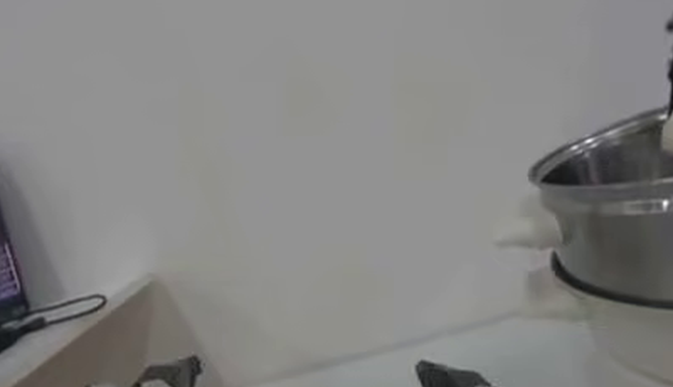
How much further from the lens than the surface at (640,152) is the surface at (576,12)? Looks like 0.169 m.
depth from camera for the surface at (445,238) Around 0.715 m.
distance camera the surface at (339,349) Its depth is about 0.751 m.
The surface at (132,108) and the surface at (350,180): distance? I get 0.310 m.
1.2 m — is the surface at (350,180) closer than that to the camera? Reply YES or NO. YES
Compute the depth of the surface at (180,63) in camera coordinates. The depth is 0.719 m.
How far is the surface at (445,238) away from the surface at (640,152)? Estimated: 0.270 m.
